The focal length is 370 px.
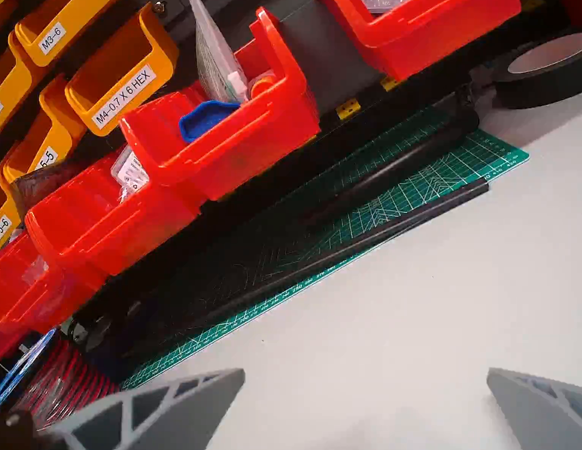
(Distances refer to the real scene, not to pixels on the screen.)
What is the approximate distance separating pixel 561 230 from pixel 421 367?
0.092 m

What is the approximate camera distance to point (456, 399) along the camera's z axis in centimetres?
11.8

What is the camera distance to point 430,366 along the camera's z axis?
139mm

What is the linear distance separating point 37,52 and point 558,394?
15.56 inches

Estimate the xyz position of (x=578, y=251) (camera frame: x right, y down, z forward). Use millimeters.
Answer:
(120, 9, 133)

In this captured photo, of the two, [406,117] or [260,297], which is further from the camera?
[406,117]

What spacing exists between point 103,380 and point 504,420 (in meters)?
0.277

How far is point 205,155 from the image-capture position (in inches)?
8.65

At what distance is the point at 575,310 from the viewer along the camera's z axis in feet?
0.373

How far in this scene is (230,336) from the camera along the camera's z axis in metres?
0.275

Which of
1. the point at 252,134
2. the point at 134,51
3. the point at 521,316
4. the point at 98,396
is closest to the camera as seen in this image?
the point at 521,316

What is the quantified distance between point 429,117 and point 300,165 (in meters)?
0.171

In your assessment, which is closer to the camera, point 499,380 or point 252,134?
point 499,380

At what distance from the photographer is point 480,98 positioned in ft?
1.146

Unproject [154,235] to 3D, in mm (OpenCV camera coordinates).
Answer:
(-91, 6, 257)

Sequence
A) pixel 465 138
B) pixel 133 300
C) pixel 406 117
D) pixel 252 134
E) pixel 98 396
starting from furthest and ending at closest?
1. pixel 133 300
2. pixel 406 117
3. pixel 465 138
4. pixel 98 396
5. pixel 252 134

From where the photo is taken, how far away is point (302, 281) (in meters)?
0.271

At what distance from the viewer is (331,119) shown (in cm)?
45.8

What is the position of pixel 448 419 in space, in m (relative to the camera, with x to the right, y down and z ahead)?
(0.054, 0.069, 0.115)

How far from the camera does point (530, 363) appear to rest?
0.110 meters

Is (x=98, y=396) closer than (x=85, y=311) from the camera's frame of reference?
Yes

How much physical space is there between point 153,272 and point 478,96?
0.488 metres

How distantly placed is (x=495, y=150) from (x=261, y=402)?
228 millimetres
